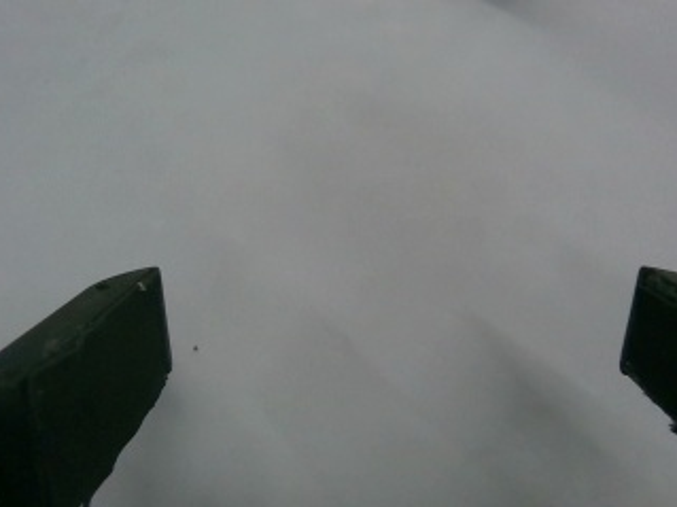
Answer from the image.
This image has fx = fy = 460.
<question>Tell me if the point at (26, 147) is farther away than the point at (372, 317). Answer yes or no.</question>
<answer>yes</answer>
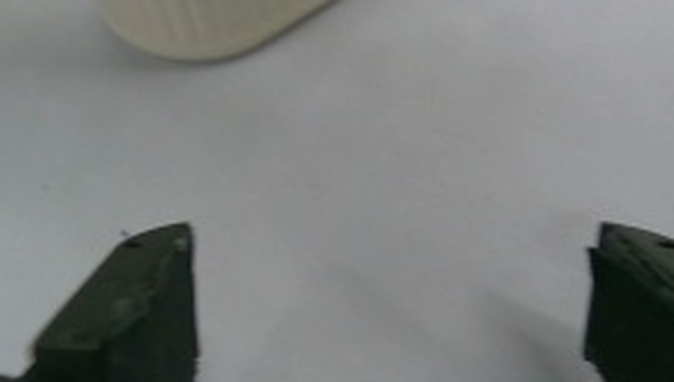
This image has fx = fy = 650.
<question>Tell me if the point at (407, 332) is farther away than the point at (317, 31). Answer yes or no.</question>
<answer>no</answer>
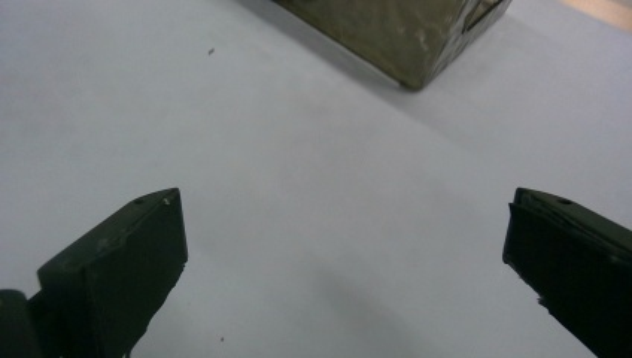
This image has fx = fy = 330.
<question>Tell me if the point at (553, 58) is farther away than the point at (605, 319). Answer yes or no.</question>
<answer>yes</answer>
